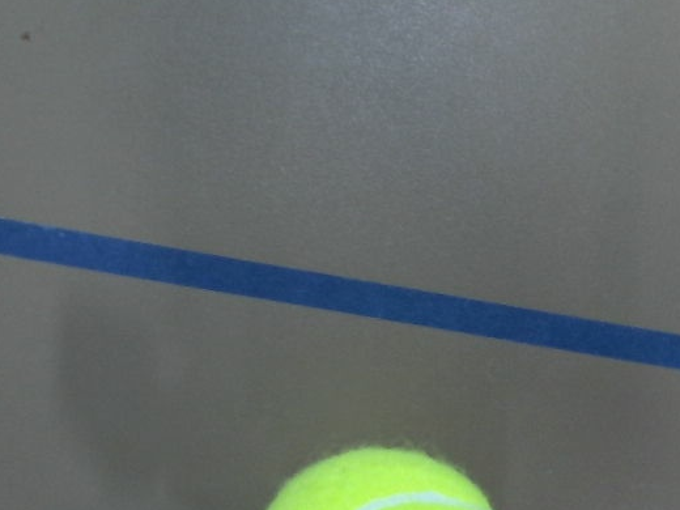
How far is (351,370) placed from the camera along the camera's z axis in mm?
172

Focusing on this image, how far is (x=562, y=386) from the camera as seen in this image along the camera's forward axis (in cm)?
17.6

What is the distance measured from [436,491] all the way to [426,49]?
120 mm

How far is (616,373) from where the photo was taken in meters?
0.178

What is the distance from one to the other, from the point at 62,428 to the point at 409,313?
102 millimetres

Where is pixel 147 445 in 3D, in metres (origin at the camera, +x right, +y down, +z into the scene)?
(-0.054, 0.053, 0.168)

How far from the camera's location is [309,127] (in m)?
0.174

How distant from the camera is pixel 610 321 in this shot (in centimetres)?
17.8

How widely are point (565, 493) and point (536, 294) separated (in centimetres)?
5.7

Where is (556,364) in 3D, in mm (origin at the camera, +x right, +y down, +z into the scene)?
(63, 32, 177)

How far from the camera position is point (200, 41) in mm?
172

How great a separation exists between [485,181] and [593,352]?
0.059 m

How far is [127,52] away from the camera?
17.0 cm

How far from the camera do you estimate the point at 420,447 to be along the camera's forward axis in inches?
6.82

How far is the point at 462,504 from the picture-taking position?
0.131m

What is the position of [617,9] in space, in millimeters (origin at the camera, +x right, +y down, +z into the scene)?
(84, -74, 181)

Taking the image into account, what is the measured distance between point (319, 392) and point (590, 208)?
9.6 cm

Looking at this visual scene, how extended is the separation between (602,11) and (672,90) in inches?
1.26
